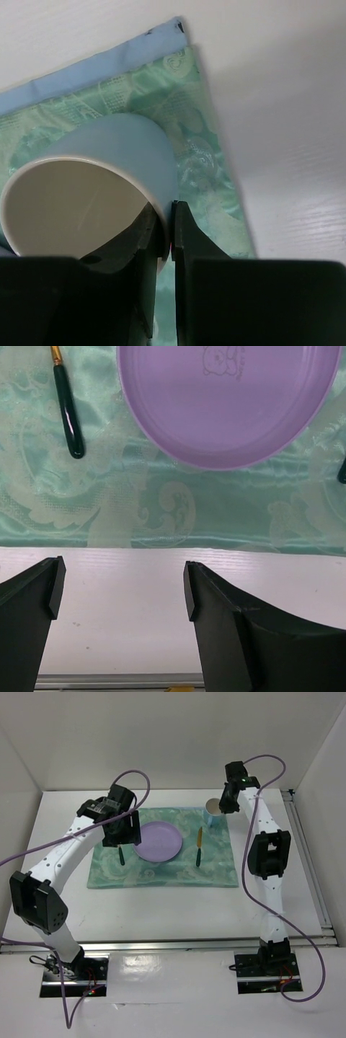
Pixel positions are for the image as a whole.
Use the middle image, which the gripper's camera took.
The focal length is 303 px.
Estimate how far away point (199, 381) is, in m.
0.281
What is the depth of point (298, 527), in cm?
33.5
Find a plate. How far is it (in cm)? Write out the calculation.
Pixel: (226, 407)
Opposite edges: (131, 408), (320, 408)
Size in pixels = 320 - 131 = 189 px
Real size: about 17.8 cm
Distance = focal length * real size / size in pixels = 303 * 17.8 / 189 = 28.5 cm
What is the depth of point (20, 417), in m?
0.282
